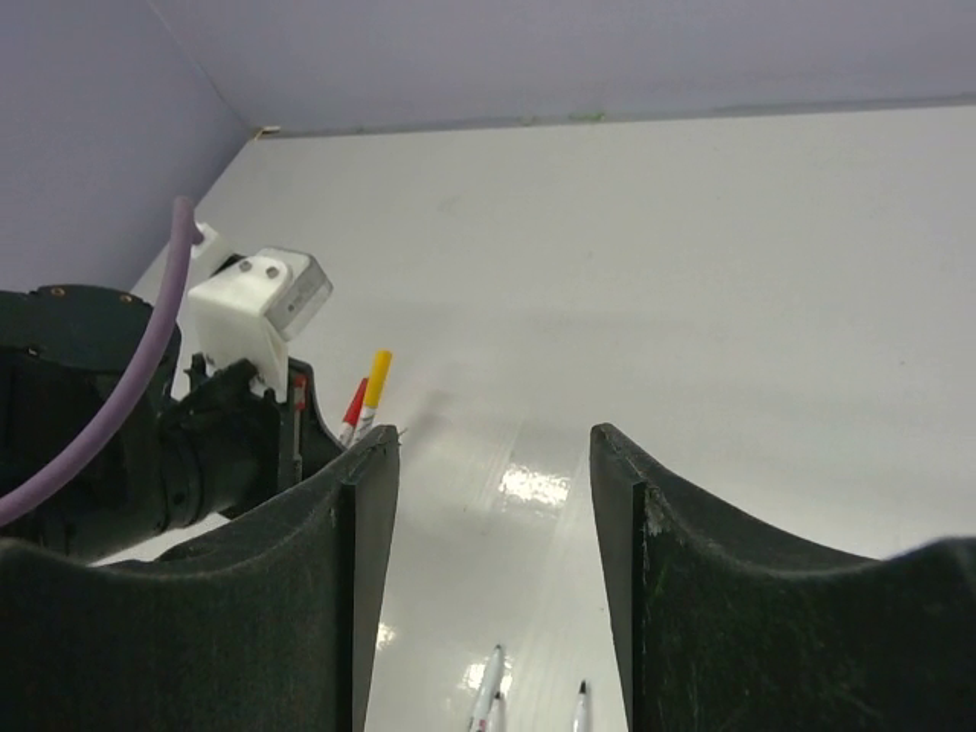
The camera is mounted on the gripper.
Sorting items by how far they are from the camera, closest first, does the pen at (490, 687) come after the yellow cap at (382, 362)? no
If a radar at the camera scanned the scene, which of the pen at (490, 687) or the yellow cap at (382, 362) would give the shorter echo delay? the pen
If someone wants to set a spoon beside the yellow cap at (382, 362) on the side opposite the gripper, which side, left or right, in the camera's view should they use? left
